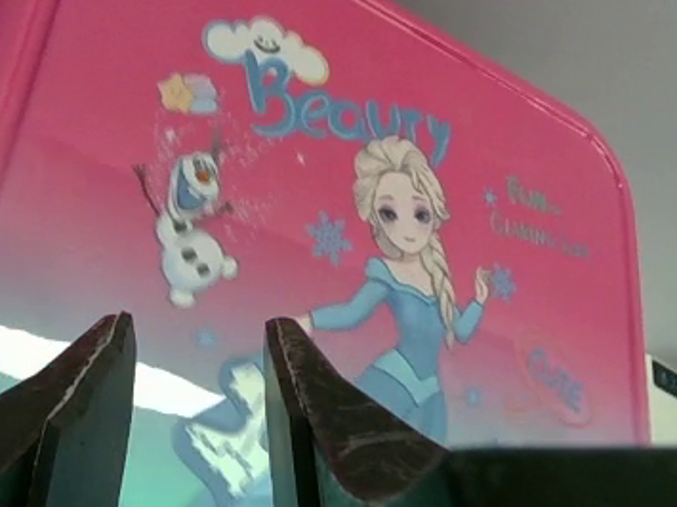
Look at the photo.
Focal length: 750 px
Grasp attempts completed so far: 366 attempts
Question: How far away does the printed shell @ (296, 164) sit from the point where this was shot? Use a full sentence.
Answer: From where the picture was taken, the printed shell @ (296, 164) is about 31.3 cm away.

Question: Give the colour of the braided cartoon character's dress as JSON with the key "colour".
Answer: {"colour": "blue"}

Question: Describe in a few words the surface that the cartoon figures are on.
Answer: A glossy, pink-to-blue printed panel

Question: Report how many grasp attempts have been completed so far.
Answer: So far, 366 grasp attempts have been completed.

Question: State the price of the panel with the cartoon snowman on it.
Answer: I can't tell its price from the photo.

